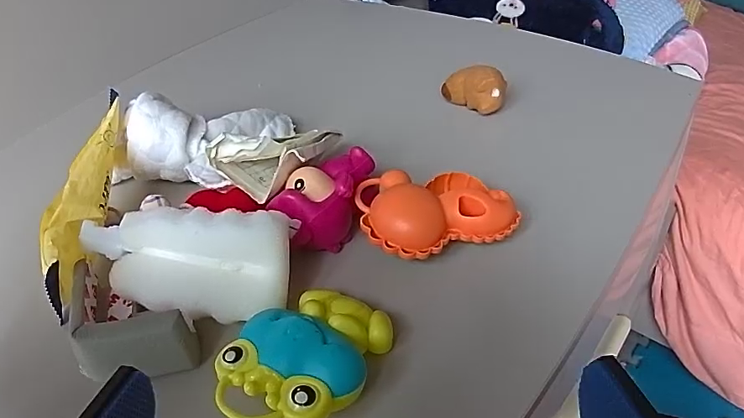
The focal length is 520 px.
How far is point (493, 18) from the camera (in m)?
0.661
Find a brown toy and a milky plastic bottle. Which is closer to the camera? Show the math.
Brown toy: pixel (476, 89), depth ~ 34.7 cm
Milky plastic bottle: pixel (203, 261), depth ~ 22.1 cm
Comparison: 22.1 < 34.7
Closer to the camera: milky plastic bottle
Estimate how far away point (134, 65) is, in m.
0.505
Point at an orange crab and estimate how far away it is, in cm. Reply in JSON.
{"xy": [430, 219], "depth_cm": 24.2}
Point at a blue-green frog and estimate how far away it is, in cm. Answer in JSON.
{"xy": [291, 366], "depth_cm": 18.2}
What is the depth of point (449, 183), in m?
0.270
